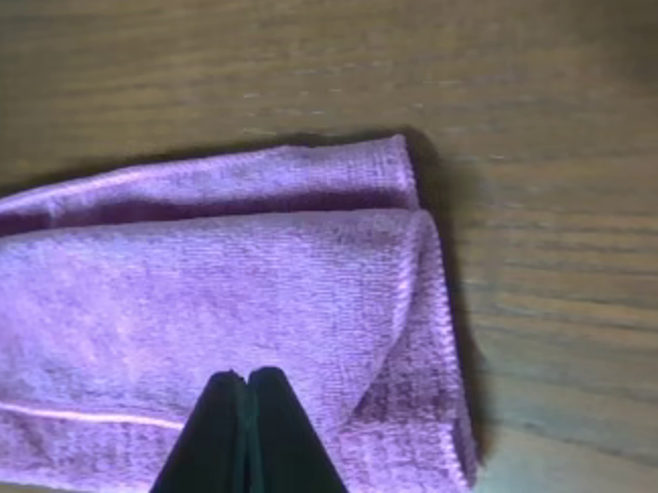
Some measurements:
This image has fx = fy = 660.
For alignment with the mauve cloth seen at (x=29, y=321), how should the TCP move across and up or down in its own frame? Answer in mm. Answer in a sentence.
It's 80 mm to the left and 83 mm down in the gripper's frame.
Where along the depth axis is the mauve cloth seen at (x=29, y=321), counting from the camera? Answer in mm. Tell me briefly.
Roughly 250 mm.
